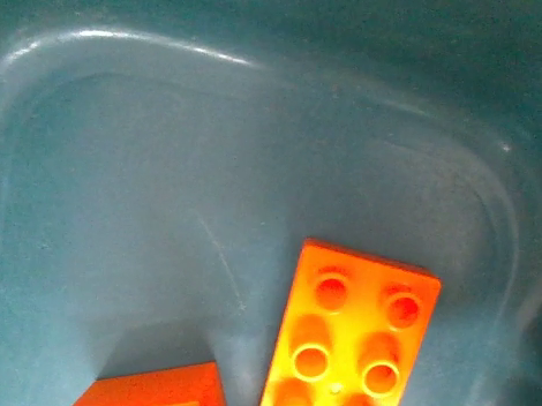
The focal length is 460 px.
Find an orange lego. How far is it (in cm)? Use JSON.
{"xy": [354, 324], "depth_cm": 10.3}
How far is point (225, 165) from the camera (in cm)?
10.1
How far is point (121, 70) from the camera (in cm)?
9.5
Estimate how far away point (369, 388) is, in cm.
10.2
